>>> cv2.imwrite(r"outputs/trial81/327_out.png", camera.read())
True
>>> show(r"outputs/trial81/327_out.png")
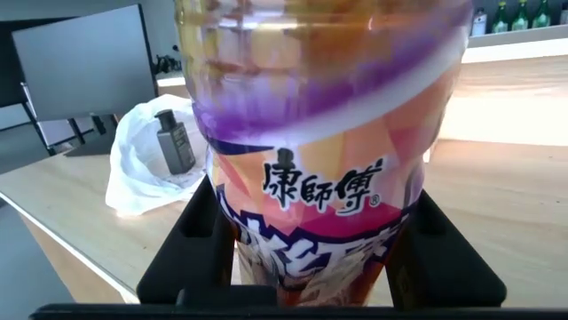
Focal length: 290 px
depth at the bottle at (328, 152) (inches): 2.4
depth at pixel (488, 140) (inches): 19.8
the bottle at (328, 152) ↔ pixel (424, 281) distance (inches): 1.6
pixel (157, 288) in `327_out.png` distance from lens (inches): 2.7
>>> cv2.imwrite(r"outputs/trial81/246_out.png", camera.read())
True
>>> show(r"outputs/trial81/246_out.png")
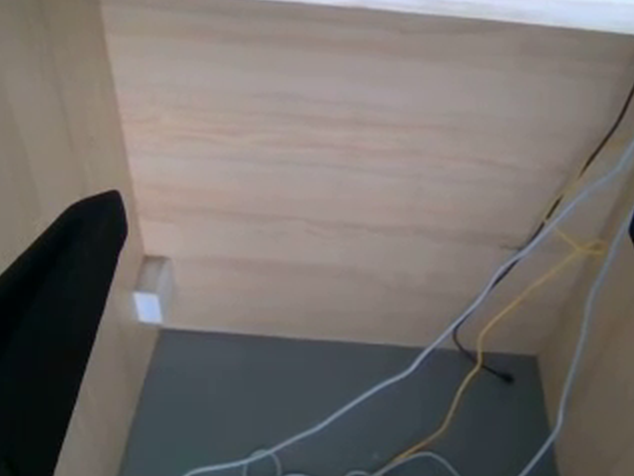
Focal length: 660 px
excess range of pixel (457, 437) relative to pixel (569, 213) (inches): 6.1
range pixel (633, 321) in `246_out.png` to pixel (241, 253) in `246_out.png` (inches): 23.3
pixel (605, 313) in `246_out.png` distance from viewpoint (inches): 38.4
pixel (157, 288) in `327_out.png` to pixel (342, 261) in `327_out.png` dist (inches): 1.8
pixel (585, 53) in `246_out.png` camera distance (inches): 31.6
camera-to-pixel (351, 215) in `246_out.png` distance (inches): 39.9
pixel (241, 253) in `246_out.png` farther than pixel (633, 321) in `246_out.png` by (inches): 7.4
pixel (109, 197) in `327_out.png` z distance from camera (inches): 21.4
